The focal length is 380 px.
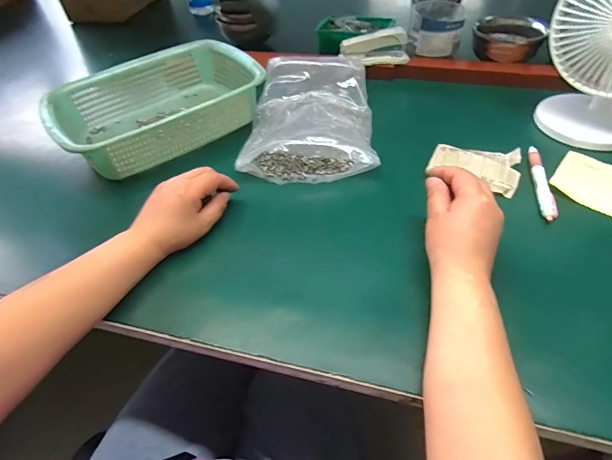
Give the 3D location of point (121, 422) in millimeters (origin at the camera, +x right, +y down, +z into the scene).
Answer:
(-240, 250, 491)

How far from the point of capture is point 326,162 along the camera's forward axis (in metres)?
0.53

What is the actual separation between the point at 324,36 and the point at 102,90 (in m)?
0.43

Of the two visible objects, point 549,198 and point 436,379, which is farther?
point 549,198

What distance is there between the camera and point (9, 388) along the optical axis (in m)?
0.29

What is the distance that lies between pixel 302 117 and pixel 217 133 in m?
0.13

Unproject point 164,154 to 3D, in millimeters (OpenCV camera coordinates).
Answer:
(-200, -107, 533)

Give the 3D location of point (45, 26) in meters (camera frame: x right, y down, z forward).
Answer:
(-0.786, -0.612, 1.139)

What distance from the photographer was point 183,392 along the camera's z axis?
0.53 meters

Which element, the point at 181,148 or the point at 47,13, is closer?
the point at 181,148

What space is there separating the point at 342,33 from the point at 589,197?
20.87 inches

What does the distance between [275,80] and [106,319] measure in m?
0.45

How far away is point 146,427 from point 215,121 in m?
0.42

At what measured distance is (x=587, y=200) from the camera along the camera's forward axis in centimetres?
46.0

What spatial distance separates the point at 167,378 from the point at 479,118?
2.308ft

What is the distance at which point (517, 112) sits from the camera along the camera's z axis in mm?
702

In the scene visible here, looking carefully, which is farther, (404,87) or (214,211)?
(404,87)

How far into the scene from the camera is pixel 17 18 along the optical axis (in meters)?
1.25

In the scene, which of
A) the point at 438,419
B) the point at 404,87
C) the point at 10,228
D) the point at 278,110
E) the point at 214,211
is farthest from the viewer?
the point at 10,228

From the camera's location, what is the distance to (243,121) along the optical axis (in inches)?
23.10

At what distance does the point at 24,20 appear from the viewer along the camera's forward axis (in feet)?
4.15

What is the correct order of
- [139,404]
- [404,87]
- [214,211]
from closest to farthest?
[214,211] → [139,404] → [404,87]

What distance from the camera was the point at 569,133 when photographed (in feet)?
1.81
